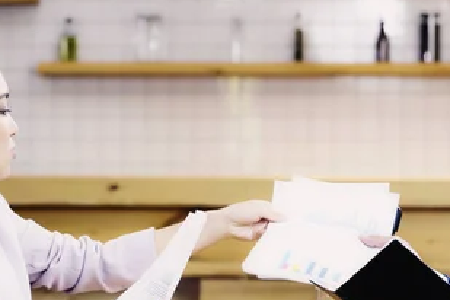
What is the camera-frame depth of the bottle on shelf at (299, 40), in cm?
488.7
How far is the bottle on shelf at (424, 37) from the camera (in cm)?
491.0
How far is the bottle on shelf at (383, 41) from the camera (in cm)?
490.6
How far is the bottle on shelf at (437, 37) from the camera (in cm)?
492.2
